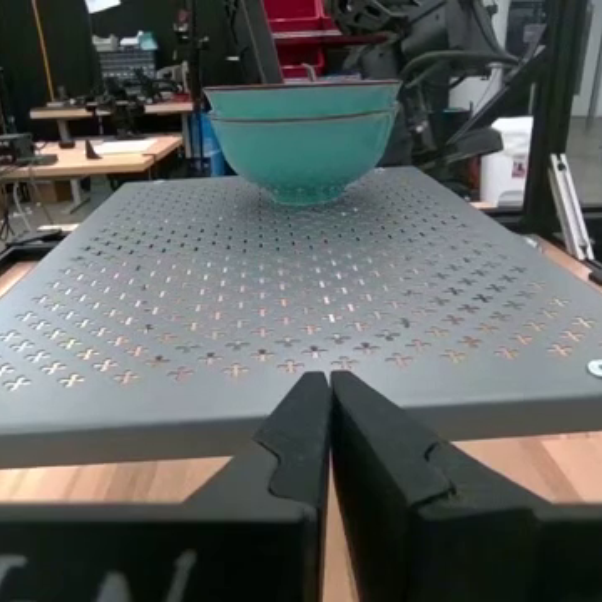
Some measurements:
Up/down to aim the gripper at the blue-green mini bowl at (301, 158) (camera frame)	up
fingertip plane to the blue-green mini bowl at (301, 158)	21.9 cm
